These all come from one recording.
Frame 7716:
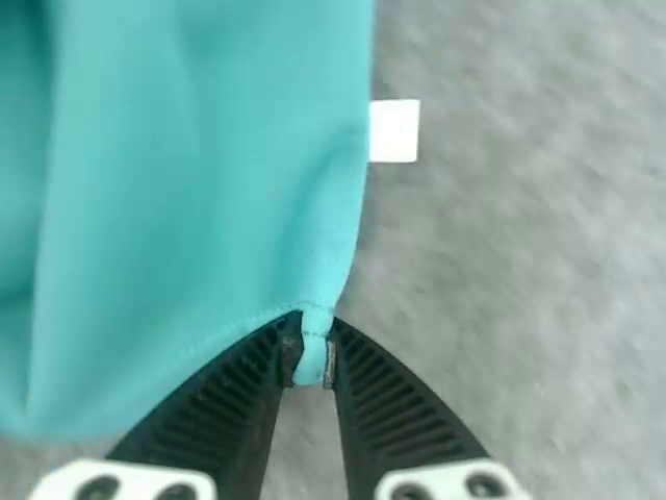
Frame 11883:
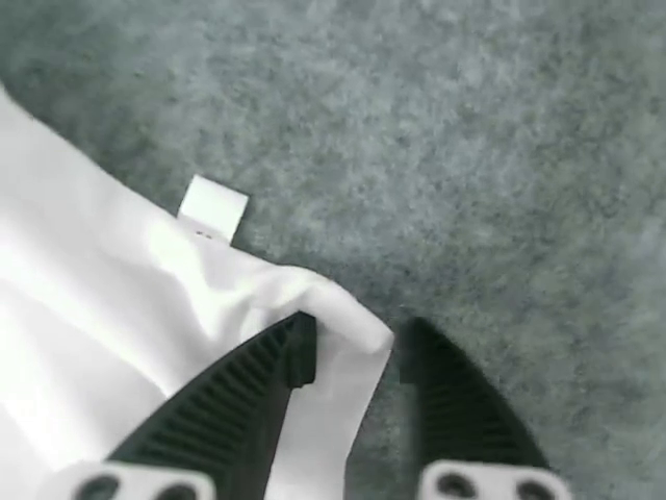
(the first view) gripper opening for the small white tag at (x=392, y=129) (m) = 0.013
